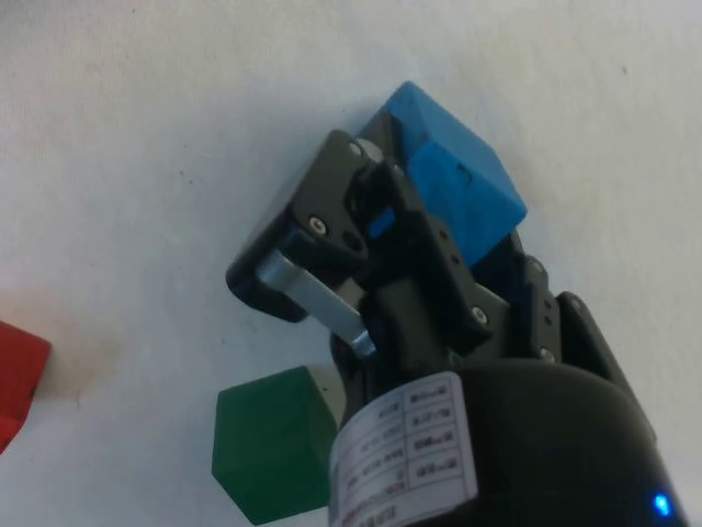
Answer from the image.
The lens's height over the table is 24cm.
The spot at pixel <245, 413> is 2cm above the table.
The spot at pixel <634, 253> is 0cm above the table.
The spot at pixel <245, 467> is 5cm above the table.
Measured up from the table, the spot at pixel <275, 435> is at 4cm.
